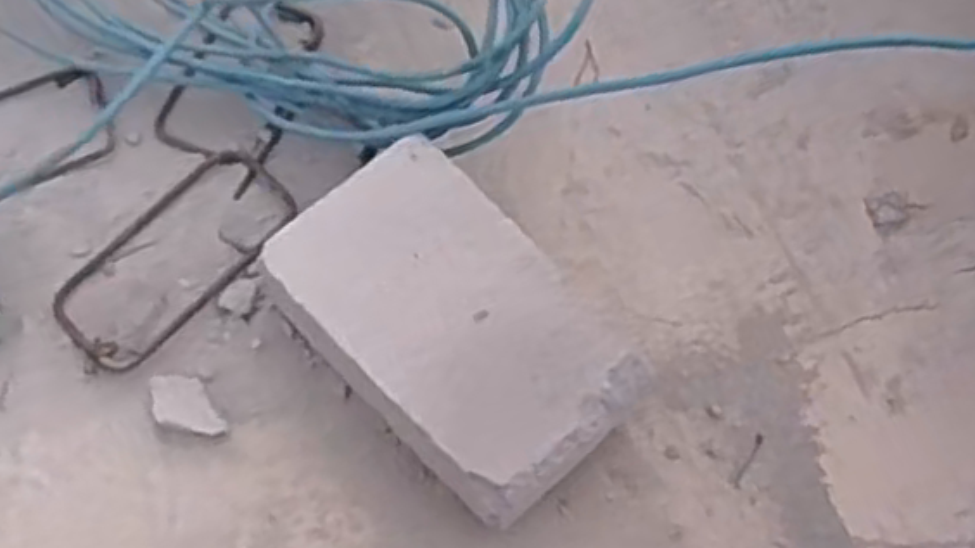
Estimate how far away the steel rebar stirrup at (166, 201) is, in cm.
65.1
